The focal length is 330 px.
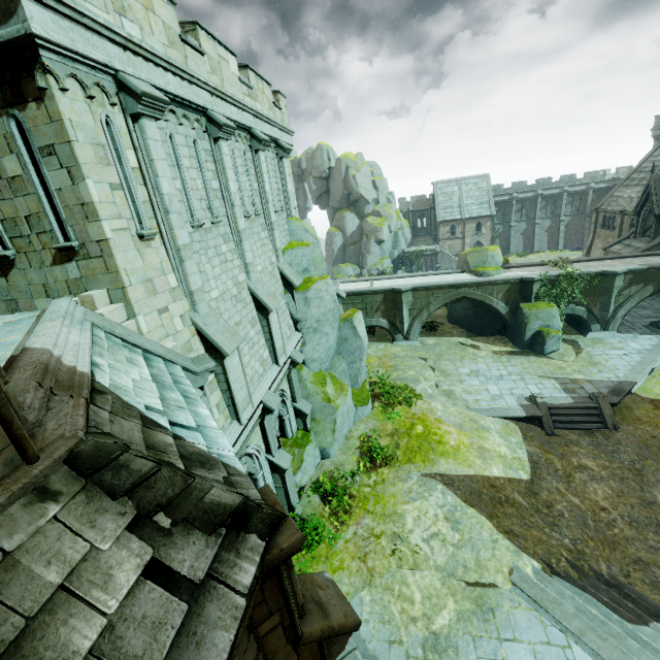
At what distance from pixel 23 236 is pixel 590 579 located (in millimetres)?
18360

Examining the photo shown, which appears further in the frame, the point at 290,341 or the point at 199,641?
the point at 290,341

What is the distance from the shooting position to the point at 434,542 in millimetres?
11812

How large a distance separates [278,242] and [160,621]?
44.7 feet

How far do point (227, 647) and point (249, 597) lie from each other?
320 millimetres

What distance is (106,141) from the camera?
20.8 feet

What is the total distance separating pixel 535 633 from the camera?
30.7 feet

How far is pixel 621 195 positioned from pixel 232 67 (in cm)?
4487

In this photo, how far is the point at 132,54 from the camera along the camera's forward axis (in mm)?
6789

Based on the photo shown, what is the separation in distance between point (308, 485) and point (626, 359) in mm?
21889

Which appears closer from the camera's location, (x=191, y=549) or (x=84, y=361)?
(x=191, y=549)

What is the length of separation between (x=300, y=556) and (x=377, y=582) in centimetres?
276

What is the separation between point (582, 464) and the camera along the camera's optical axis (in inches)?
607

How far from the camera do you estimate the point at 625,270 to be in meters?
22.8

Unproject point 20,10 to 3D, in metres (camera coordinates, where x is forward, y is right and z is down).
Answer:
(4.80, -4.51, -4.65)

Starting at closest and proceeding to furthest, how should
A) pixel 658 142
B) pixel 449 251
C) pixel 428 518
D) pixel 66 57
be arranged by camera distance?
1. pixel 66 57
2. pixel 428 518
3. pixel 658 142
4. pixel 449 251

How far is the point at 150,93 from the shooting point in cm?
667

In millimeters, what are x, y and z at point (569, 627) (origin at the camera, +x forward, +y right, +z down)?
(9344, 6789, 8424)

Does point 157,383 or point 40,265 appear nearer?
point 157,383

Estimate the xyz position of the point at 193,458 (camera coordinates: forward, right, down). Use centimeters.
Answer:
(337, -139, 131)

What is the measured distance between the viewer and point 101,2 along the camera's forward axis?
20.2 ft

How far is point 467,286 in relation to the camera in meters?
25.2

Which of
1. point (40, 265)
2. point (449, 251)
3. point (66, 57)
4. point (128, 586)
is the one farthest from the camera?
point (449, 251)
